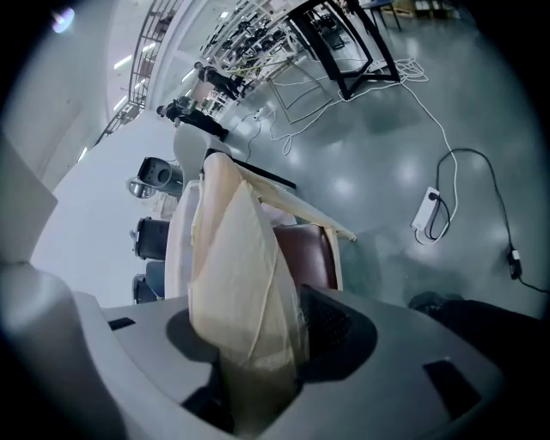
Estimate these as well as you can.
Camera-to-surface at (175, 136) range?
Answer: 51.7 cm
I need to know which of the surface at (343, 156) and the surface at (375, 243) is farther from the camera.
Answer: The surface at (343, 156)
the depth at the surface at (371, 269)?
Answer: 49.8 cm
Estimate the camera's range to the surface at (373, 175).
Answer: 55.7 cm
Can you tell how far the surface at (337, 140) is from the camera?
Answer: 72.8 cm
